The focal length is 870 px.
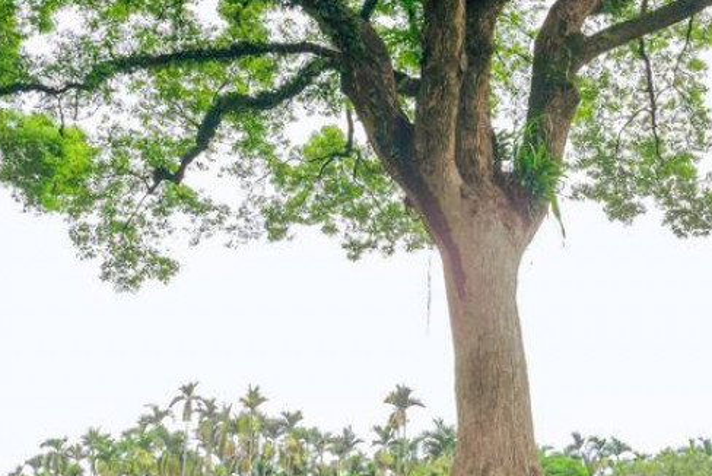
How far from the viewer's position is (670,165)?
12.4 meters

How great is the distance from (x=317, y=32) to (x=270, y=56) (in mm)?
1362

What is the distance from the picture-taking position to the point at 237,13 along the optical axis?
34.9 ft

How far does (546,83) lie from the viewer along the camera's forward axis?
9.81 meters

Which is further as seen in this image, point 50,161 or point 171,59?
point 50,161

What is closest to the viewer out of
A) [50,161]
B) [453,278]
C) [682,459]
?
[453,278]

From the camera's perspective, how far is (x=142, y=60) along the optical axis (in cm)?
1013

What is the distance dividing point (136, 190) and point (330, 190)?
2.76 meters

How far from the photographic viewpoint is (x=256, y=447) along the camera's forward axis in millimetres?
46945

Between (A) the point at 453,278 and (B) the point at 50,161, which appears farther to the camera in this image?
(B) the point at 50,161

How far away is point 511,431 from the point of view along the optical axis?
8.87 m

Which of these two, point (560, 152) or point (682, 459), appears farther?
point (682, 459)

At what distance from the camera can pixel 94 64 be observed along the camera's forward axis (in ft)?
33.6

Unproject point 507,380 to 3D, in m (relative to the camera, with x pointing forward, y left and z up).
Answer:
(8.94, -1.60, -1.47)

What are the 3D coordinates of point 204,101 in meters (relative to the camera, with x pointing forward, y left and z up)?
(12.30, 1.99, 1.88)

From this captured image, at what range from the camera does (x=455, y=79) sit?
8.88 metres

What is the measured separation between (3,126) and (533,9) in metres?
7.30

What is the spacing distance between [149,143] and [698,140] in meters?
8.00

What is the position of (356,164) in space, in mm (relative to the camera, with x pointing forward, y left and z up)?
(12856, -69, 1087)

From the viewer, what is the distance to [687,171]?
12.4m

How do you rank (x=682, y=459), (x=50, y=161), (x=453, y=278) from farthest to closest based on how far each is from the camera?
(x=682, y=459) > (x=50, y=161) > (x=453, y=278)

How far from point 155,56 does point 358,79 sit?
8.09 feet

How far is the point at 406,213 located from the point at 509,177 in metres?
4.04
